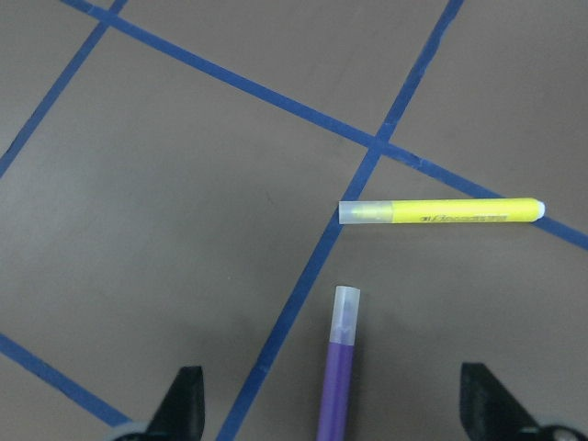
**Question:** distance from camera to the spot at pixel (119,61)?
a. 0.079 m
b. 0.334 m
c. 0.163 m
d. 0.039 m
**Answer:** b. 0.334 m

**Question:** Tell me the distance between the spot at pixel (339,239) and the spot at pixel (529,290).
a. 0.126 m
b. 0.074 m
**Answer:** a. 0.126 m

**Question:** Depth estimate for the spot at pixel (96,361), please.
a. 0.724 m
b. 0.280 m
c. 0.450 m
d. 1.165 m
**Answer:** b. 0.280 m

**Question:** distance from camera to the spot at pixel (469,398)?
a. 0.270 m
b. 0.138 m
c. 1.040 m
d. 0.530 m
**Answer:** b. 0.138 m

